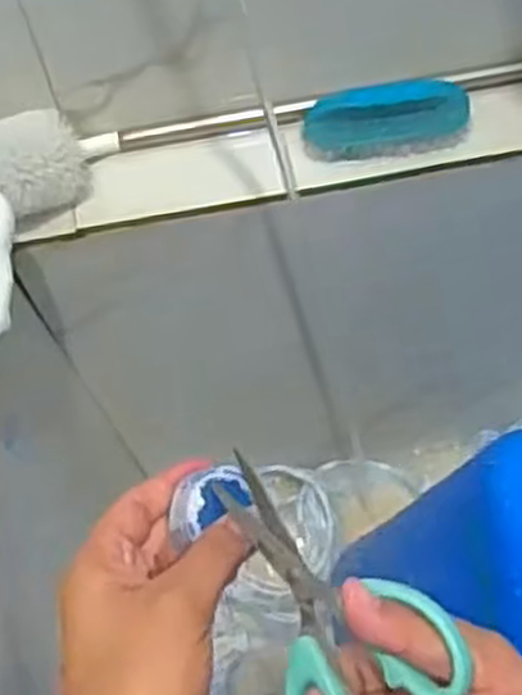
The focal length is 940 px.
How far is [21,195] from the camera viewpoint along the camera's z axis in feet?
2.15

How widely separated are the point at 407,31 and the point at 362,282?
23.1 cm

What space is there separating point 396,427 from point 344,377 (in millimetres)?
113

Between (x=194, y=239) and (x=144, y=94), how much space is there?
4.54 inches

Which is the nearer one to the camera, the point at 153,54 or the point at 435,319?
the point at 153,54

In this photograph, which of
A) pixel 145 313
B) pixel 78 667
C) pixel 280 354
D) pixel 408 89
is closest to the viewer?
pixel 78 667

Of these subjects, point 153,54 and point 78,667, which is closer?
point 78,667

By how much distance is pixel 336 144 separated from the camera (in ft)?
2.25

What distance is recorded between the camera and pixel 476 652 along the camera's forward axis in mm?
326

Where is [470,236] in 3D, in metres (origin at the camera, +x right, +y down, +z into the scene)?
(0.188, -0.099, 0.832)

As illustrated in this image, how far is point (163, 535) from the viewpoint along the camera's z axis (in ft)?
1.31

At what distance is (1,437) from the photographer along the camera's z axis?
633 millimetres

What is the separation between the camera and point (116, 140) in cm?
71.4

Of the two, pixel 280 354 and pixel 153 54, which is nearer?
pixel 153 54

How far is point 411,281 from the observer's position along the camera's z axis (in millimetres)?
857

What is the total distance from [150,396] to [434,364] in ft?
0.94

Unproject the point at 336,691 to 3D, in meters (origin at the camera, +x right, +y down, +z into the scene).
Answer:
(0.027, 0.119, 0.346)

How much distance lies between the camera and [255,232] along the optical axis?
719mm

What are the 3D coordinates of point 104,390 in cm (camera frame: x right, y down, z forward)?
(-13.3, 3.5, 82.1)

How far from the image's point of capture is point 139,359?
0.79 m

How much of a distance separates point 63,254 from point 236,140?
0.16 meters

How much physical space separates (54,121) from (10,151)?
0.05 metres

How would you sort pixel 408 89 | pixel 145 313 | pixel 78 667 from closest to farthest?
pixel 78 667 → pixel 408 89 → pixel 145 313
